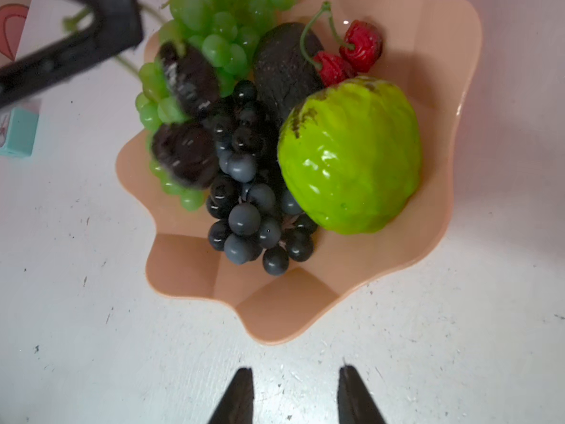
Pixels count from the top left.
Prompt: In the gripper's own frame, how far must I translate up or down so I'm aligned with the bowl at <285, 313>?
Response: 0.047 metres down.

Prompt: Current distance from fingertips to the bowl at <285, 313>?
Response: 0.088 metres.

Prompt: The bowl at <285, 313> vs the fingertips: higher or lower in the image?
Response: Higher.

